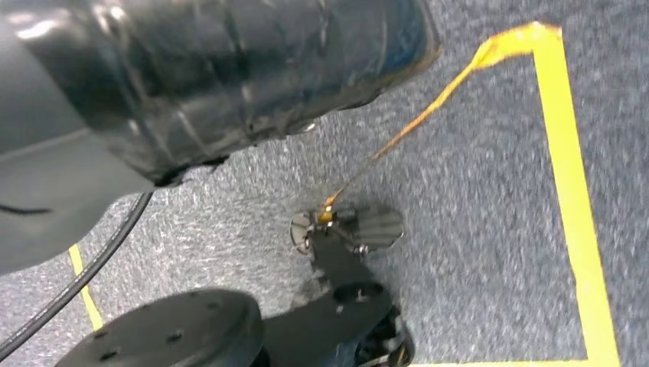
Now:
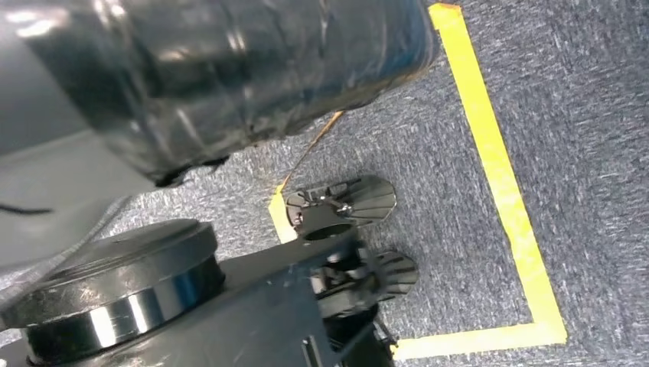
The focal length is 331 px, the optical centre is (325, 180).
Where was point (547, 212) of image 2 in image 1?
[621, 254]
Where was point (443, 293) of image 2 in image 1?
[496, 323]
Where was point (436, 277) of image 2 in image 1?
[491, 307]
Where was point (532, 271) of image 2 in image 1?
[594, 311]
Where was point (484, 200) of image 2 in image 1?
[554, 236]
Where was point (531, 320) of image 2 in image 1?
[586, 357]
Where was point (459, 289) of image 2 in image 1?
[514, 320]
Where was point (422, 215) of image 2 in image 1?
[484, 244]
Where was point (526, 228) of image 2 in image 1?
[594, 269]
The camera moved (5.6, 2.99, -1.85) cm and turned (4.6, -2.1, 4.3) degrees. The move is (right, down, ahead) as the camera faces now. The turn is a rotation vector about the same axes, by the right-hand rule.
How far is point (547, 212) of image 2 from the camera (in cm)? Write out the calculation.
Match in image 1: (621, 254)
Lens distortion: small
With the camera's turn undone = (621, 254) rotated by (-4.6, 2.1, -4.3) degrees = (656, 261)
Disparity in x = 656 − 547 = 109 px
Pixels from centre = 656 − 325 = 331 px
Depth = (focal length × move right − pixels from centre × move ahead) ÷ disparity = (331 × 5.6 − 331 × (-1.85)) ÷ 109 = (1853.6 − (-612.35)) ÷ 109 = 2465.95 ÷ 109 = 22.6 cm
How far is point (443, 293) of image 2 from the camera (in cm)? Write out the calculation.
Match in image 1: (496, 323)
Lens distortion: small
With the camera's turn undone = (496, 323) rotated by (-4.6, 2.1, -4.3) degrees = (531, 344)
Disparity in x = 531 − 443 = 88 px
Pixels from centre = 531 − 325 = 206 px
Depth = (focal length × move right − pixels from centre × move ahead) ÷ disparity = (331 × 5.6 − 206 × (-1.85)) ÷ 88 = (1853.6 − (-381.1)) ÷ 88 = 2234.7 ÷ 88 = 25.4 cm
